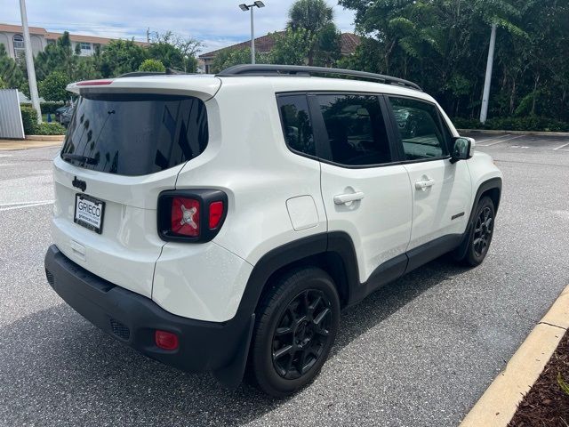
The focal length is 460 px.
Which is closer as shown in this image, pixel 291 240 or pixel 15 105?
pixel 291 240

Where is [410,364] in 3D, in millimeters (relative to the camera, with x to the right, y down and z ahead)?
(803, 962, 2932)

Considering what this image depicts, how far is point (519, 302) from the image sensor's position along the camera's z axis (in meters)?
3.79

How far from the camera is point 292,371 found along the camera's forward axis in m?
2.59

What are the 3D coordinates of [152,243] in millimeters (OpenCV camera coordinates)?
(-619, 140, 2154)

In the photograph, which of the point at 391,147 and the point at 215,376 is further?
the point at 391,147

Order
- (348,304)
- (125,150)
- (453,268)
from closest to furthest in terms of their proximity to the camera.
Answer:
(125,150) → (348,304) → (453,268)

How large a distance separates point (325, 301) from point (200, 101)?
132cm

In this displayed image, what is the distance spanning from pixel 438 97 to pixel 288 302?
79.4 ft

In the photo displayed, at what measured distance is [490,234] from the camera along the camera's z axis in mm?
4629

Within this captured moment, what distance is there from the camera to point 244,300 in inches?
86.3

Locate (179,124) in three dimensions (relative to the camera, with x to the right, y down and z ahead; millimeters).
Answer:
(-498, -418, 2172)

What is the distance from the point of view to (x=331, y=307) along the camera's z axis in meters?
2.72

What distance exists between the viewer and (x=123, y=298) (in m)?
2.23

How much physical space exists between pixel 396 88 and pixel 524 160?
1161 cm

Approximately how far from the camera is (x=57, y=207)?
289 cm

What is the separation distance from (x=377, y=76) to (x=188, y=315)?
213cm

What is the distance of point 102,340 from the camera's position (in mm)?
3162

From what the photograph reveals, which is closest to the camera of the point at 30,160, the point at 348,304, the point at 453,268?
the point at 348,304

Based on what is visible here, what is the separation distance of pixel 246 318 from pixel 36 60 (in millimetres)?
52379

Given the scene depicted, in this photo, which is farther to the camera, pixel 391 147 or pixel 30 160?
pixel 30 160

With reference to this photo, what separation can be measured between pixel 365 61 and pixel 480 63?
238 inches

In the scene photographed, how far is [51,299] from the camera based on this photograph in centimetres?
378
